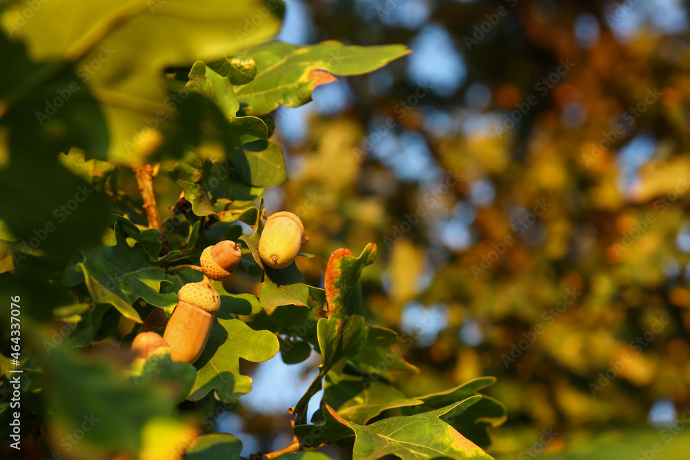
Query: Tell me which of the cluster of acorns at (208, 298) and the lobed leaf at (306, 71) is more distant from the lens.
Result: lobed leaf
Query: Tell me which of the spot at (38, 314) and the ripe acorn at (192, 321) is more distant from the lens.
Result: ripe acorn at (192, 321)
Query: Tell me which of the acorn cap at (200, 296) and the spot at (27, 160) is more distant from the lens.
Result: acorn cap at (200, 296)
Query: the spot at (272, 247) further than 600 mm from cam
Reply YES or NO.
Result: NO
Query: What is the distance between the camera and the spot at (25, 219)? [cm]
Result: 21.3
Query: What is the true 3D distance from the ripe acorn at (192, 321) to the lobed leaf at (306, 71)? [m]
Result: 0.121
